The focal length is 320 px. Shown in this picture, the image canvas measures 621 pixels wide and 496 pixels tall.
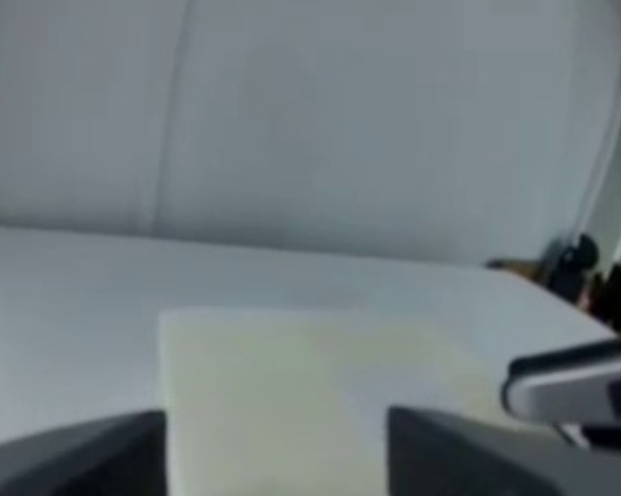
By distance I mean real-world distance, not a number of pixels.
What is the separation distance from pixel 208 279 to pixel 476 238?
845mm

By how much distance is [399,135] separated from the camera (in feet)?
2.056

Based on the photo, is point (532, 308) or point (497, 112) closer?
point (532, 308)

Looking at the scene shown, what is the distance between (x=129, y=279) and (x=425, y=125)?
62.5 cm

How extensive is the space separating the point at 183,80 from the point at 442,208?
656 mm

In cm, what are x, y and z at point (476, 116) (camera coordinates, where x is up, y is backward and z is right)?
(32.1, -72.2, 40.8)

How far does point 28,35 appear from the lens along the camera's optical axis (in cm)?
27.3

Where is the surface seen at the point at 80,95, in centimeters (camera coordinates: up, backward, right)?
(20.5, -34.1, -29.9)

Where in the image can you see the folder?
[298, 411]

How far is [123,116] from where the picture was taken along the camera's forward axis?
38.2 centimetres

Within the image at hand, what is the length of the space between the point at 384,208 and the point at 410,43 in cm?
33.6

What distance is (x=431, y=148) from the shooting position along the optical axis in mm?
687

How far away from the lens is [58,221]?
390mm

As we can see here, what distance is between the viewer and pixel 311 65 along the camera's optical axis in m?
0.484

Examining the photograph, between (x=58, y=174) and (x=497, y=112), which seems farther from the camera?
(x=497, y=112)

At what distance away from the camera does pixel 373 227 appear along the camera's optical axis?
696mm

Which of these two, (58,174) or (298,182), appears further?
(298,182)

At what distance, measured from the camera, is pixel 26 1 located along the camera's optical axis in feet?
0.830
